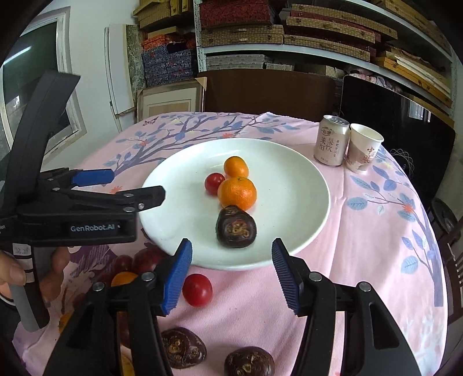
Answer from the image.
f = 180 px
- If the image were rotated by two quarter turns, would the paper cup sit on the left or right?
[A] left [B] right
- A
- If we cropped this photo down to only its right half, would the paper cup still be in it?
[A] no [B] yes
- B
